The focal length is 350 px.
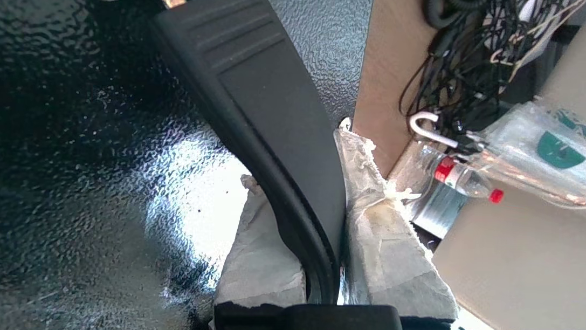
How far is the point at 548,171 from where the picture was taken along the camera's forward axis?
2.242 feet

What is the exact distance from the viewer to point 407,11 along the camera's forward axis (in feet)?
2.010

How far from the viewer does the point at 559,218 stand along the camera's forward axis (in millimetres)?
796

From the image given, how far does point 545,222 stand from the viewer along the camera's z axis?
2.660ft

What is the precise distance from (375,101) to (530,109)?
304 millimetres

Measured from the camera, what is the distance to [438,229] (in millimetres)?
1143

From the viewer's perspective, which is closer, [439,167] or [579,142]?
[579,142]

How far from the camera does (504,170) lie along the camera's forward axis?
0.708 meters

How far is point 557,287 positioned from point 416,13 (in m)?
0.664

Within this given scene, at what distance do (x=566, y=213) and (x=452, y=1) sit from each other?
542 millimetres

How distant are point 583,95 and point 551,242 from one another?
0.365 metres

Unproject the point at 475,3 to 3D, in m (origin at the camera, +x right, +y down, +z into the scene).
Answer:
(0.344, -0.304, 0.655)

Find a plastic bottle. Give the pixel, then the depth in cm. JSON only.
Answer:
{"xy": [464, 177], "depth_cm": 82.8}

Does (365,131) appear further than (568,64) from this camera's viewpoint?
No

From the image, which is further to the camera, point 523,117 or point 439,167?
point 439,167

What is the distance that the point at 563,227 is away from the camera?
78.8cm

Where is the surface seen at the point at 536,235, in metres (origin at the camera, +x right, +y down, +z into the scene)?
(0.564, 0.164, 0.815)

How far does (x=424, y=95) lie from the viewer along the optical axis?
2.540 feet
